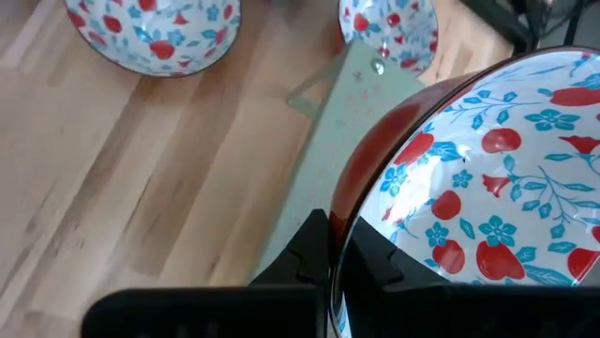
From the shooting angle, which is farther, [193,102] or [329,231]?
[193,102]

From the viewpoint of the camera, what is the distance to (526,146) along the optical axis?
123 millimetres

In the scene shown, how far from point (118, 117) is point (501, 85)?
27.9 centimetres

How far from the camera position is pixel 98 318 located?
0.116ft

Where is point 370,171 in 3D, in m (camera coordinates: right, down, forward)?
(0.016, 0.000, 0.077)

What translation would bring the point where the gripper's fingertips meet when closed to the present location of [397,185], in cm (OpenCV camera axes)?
(2.6, -1.2, 1.3)

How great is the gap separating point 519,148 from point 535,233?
39 mm

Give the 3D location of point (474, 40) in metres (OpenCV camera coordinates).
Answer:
(0.239, -0.183, 0.427)

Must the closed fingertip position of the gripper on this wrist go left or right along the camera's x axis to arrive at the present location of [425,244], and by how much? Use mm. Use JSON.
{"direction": "right", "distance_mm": 43}

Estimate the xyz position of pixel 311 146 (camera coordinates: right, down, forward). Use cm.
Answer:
(0.4, -1.4, 17.9)

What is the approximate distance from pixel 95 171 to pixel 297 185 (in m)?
0.190

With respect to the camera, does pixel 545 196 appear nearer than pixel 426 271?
No

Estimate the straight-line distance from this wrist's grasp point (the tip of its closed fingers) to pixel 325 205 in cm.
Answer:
7.2

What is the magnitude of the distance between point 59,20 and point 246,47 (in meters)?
0.154

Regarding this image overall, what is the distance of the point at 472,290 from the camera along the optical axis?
1.38 inches

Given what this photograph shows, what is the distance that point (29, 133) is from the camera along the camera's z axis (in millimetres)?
238

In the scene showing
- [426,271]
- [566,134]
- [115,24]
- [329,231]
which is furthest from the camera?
[115,24]

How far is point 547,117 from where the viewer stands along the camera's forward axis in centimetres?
11.4

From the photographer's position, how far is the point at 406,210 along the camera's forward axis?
0.131m

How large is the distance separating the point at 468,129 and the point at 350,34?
24.7cm

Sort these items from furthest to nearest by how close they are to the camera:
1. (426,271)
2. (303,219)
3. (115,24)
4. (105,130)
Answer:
(105,130), (115,24), (303,219), (426,271)

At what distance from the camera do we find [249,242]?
0.986 feet

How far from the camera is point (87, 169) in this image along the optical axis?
252 mm

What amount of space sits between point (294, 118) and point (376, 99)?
13.9cm

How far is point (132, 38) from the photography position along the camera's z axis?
241mm

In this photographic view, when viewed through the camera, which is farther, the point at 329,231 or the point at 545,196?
the point at 545,196

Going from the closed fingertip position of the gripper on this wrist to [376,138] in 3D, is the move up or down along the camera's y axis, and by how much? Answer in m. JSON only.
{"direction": "up", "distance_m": 0.028}
